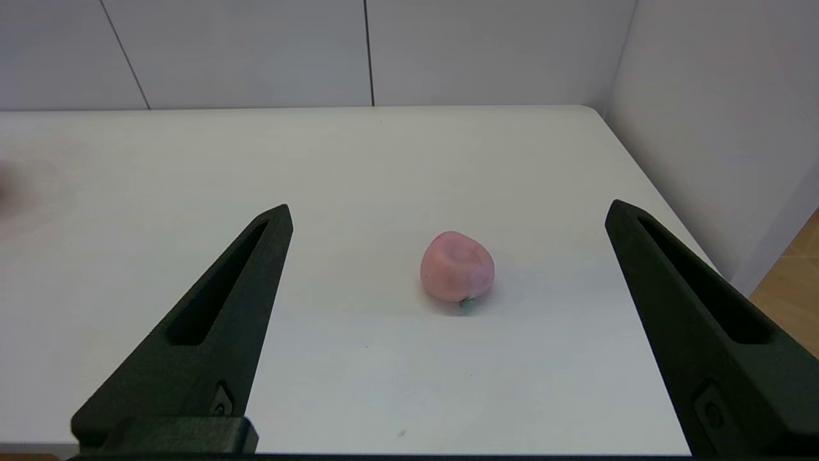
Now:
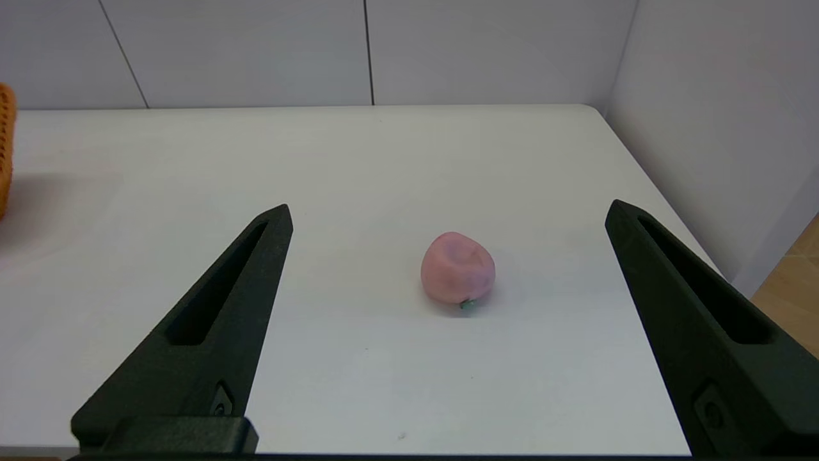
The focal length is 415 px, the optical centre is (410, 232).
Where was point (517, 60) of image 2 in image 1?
[517, 61]
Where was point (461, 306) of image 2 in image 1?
[460, 304]
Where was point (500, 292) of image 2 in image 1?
[499, 291]
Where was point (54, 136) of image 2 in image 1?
[54, 136]
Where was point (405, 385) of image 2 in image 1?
[405, 384]
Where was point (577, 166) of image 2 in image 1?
[576, 166]
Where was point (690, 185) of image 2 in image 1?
[688, 186]
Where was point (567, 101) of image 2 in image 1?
[567, 102]
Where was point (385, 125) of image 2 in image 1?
[385, 126]
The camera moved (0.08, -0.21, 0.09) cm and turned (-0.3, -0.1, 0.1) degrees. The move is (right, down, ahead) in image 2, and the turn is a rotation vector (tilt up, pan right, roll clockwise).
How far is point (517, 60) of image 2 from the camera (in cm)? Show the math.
Same point in image 1: (517, 61)
Lens distortion: small
Corrected for the turn = (517, 61) rotated by (0.3, 0.1, -0.1) degrees = (518, 58)
Disparity in y = 58 - 60 = -2 px, too small to triangulate
Depth by eye ≈ 64.5 cm
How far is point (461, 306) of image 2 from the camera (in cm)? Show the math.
Same point in image 1: (460, 304)
Lens distortion: small
Corrected for the turn = (460, 304) rotated by (0.3, 0.1, -0.1) degrees = (461, 302)
Disparity in y = 302 - 306 = -4 px, too small to triangulate
Depth by eye ≈ 34.4 cm
